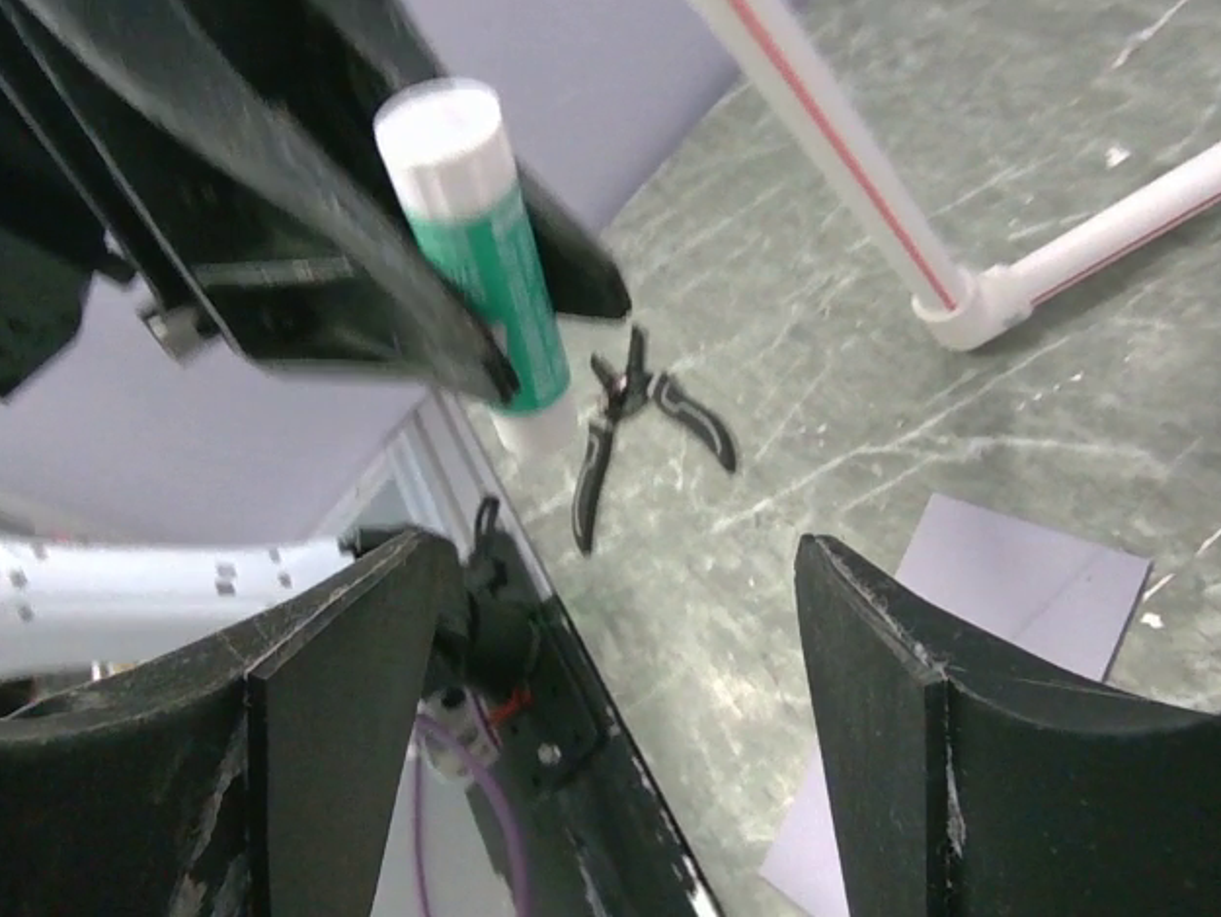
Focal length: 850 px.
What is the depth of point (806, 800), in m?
0.43
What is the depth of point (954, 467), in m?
0.46
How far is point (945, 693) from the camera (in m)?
0.08
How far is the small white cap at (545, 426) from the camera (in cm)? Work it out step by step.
Physical span: about 1.6 cm
Edge pixels: (500, 439), (575, 419)
Span in the image = sqrt((575 - 500)^2 + (439 - 419)^2) = 78 px
Distance = focal length * physical span / span in the image = 850 * 1.6 / 78 = 17.4 cm
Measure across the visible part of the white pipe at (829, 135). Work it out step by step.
Physical span: about 2.4 cm
Edge pixels: (807, 153), (858, 115)
Span in the image = sqrt((858 - 807)^2 + (153 - 115)^2) = 64 px
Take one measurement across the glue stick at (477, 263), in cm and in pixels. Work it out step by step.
Physical span: about 7.3 cm
Edge pixels: (426, 81), (531, 455)
Span in the image = sqrt((531 - 426)^2 + (455 - 81)^2) = 388 px
